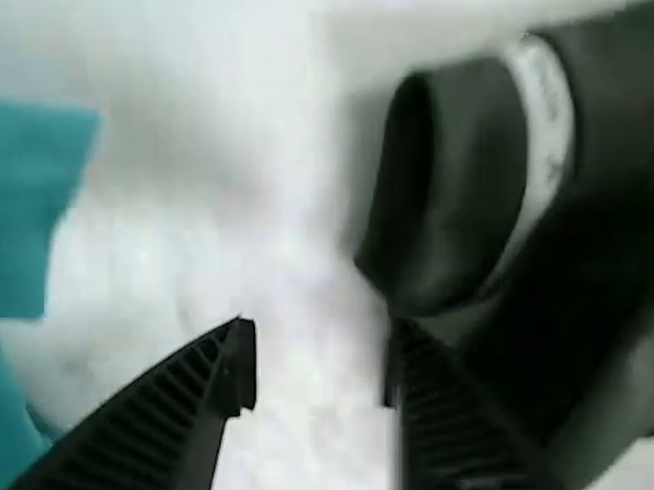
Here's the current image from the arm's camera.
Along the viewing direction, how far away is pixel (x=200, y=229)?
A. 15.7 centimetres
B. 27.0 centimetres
A

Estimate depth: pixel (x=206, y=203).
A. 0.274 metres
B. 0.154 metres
B

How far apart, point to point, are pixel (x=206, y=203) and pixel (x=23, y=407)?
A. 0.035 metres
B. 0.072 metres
B

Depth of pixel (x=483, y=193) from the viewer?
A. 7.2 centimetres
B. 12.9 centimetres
B

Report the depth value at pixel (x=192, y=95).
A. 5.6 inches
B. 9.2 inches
A

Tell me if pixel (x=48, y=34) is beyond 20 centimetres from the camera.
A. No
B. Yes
A

